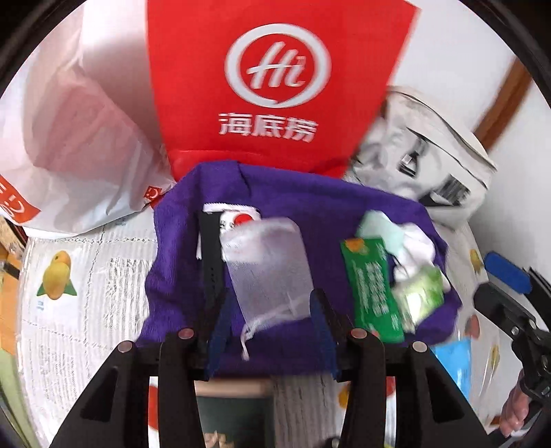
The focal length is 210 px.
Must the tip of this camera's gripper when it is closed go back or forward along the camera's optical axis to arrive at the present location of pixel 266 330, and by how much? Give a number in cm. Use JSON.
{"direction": "forward", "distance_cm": 5.3}

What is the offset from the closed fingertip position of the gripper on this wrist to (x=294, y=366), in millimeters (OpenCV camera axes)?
(18, 63, 12)

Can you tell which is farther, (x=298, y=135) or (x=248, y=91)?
(x=298, y=135)

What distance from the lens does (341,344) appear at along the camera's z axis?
0.07m

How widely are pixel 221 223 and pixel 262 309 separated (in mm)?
95

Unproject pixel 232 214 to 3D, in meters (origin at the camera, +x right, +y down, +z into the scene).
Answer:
(-0.041, -0.026, 0.219)

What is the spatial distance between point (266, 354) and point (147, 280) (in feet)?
0.38

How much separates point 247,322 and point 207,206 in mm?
126

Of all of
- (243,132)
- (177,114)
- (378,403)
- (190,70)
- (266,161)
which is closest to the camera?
(378,403)

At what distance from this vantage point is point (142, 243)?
0.20 m

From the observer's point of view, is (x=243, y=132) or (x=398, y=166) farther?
(x=398, y=166)

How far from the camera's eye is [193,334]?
7.5 cm

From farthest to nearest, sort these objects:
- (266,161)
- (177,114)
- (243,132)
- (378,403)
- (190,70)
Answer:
(266,161) > (243,132) > (177,114) > (190,70) > (378,403)

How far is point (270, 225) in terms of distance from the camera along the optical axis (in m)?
0.22

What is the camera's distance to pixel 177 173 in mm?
235

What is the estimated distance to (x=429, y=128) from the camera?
7.96 inches

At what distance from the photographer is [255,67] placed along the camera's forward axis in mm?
130

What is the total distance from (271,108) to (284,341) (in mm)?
216

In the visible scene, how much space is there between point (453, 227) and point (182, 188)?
18.86 inches

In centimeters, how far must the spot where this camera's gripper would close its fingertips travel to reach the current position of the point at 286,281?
7.6

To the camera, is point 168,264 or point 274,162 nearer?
point 168,264

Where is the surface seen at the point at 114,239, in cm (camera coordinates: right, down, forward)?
(-18.2, 0.0, 19.5)

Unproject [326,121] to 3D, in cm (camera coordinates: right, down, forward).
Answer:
(5.4, -11.8, 18.4)

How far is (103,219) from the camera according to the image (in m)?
0.17

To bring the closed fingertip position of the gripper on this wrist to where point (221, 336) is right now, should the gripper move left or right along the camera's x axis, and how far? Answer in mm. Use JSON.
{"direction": "left", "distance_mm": 22}

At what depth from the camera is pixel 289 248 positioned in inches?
8.71

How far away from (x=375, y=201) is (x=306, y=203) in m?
0.10
